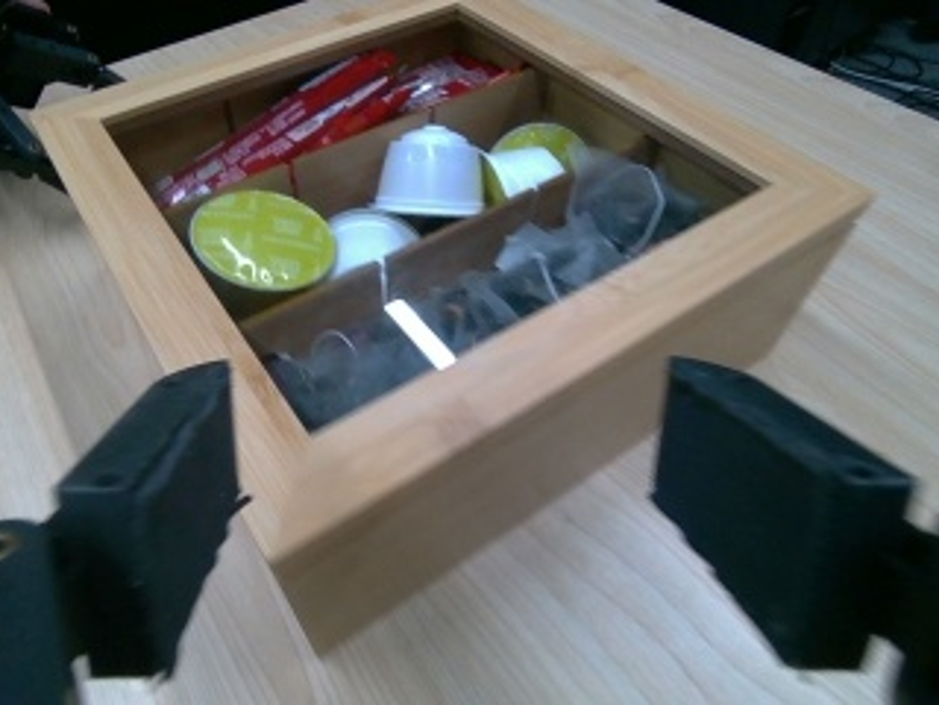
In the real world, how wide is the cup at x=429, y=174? Probably around 4 centimetres.
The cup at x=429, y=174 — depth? That's 26 centimetres.
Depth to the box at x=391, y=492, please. Depth: 16 centimetres.
